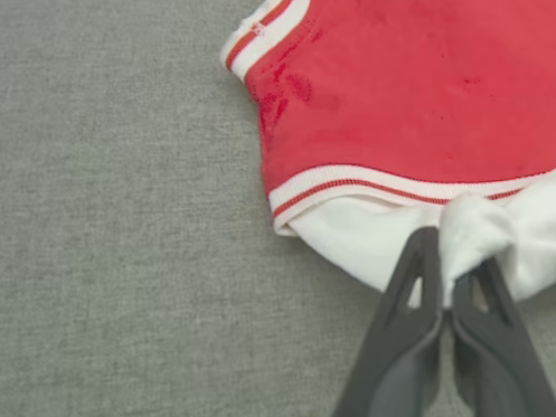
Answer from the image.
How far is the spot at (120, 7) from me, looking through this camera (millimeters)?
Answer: Approx. 268 millimeters.
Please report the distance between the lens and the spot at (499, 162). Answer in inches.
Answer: Approx. 7.4 inches.
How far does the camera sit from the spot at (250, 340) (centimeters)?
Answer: Approx. 16.0 centimeters.
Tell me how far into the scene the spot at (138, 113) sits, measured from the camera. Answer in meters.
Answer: Approx. 0.219 meters.
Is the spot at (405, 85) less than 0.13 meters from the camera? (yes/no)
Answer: No.
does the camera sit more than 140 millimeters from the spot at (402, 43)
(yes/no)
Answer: Yes.
